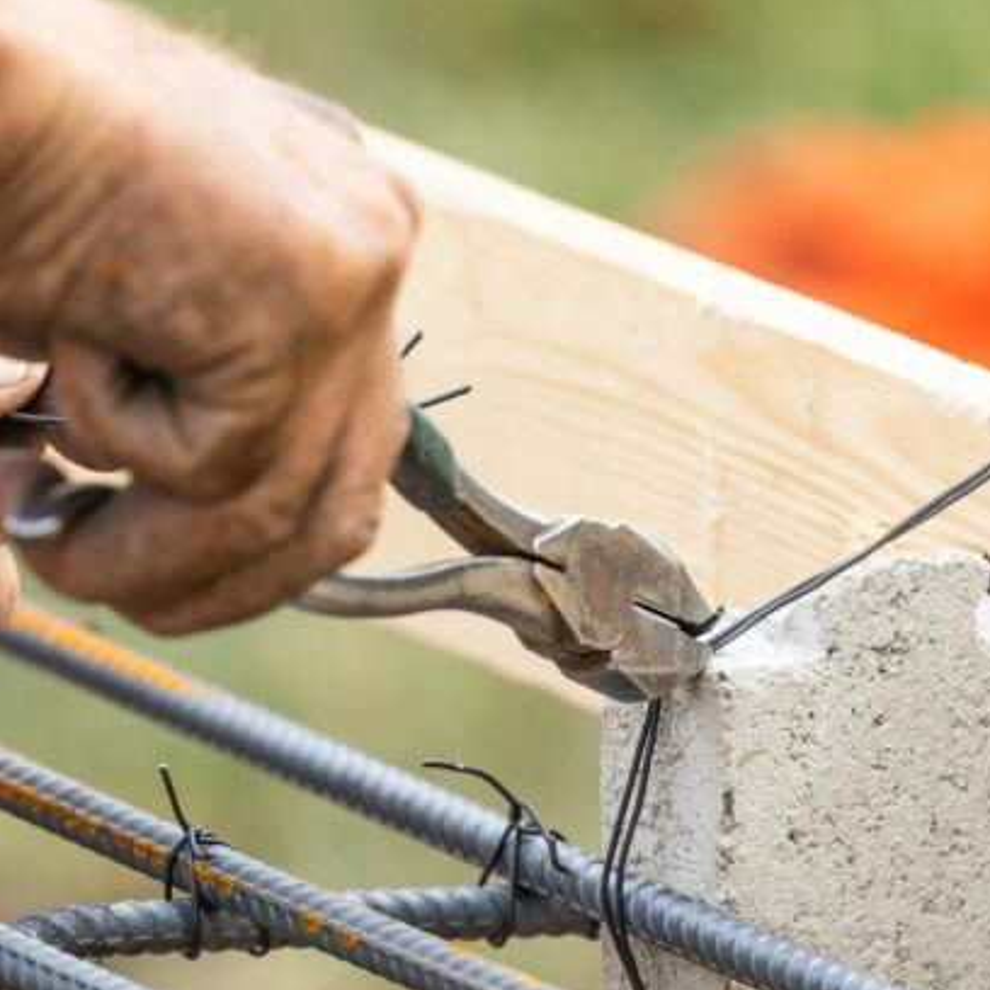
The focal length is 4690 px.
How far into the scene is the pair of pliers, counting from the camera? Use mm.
Approximately 741 mm.
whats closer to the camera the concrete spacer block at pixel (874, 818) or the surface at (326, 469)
That would be the surface at (326, 469).
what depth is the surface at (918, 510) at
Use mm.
I'd estimate 798 mm.
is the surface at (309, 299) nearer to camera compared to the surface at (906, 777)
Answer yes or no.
yes
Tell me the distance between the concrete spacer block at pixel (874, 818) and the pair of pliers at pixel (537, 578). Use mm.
I get 81 mm.
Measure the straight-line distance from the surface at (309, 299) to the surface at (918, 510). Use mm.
About 192 mm.
